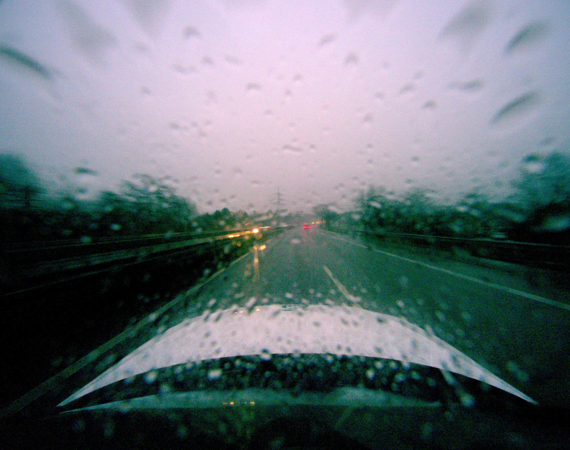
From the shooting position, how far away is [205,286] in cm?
550

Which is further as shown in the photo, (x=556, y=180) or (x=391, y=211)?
(x=391, y=211)

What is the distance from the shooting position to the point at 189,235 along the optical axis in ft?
25.5

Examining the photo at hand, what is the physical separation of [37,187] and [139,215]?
1234cm

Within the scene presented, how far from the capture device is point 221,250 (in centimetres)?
1174

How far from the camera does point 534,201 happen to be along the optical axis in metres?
11.2

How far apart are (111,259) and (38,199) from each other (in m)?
21.3

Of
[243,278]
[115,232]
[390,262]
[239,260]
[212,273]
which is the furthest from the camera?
[115,232]

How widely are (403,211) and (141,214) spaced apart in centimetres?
3680

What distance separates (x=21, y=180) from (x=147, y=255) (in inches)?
826

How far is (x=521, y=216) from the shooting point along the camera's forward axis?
11.2 metres

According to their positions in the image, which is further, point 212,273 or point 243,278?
point 212,273

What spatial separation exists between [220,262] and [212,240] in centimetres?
206

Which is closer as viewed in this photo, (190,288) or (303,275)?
(190,288)

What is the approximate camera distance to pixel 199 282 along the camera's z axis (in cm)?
573

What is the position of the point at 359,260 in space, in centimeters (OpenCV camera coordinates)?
(300, 152, 906)

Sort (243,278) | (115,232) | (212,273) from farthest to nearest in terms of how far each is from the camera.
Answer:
(115,232) > (212,273) > (243,278)

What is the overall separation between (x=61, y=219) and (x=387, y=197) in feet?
118

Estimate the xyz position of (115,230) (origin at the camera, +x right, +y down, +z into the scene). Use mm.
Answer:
(-21142, 775, 26044)

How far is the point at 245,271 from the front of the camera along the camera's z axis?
23.0ft

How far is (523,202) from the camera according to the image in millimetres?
11889

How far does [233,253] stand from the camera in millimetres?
11383

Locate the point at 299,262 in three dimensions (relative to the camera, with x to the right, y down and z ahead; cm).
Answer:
(46, 159, 898)
